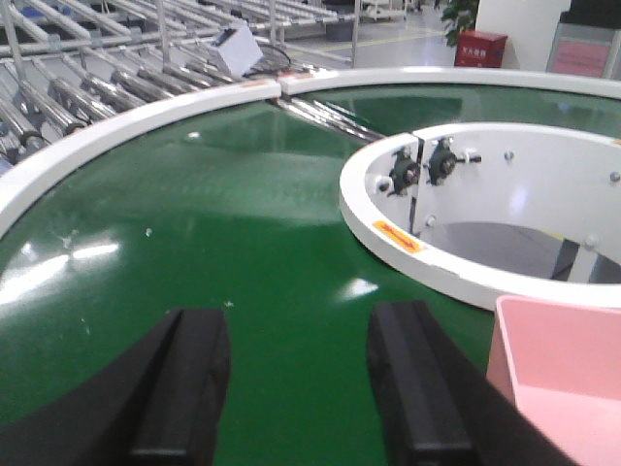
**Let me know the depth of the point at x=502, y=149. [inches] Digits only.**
40.9

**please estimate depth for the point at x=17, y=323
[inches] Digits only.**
21.3

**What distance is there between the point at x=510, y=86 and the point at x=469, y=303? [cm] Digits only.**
112.7

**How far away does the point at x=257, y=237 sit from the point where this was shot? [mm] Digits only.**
709

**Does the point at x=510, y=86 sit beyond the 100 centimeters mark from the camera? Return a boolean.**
true

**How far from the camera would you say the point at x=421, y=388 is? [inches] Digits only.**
3.6

